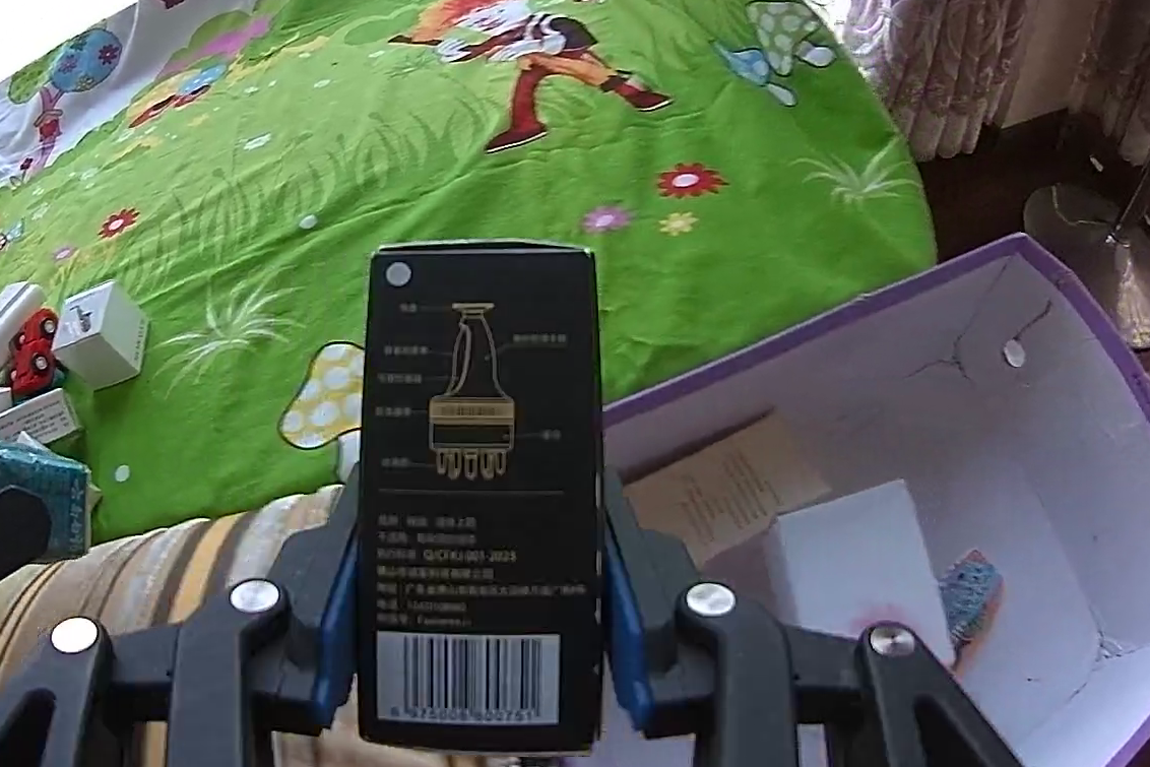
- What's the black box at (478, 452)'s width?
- 3.6 cm.
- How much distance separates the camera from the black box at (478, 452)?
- 9.2 cm.
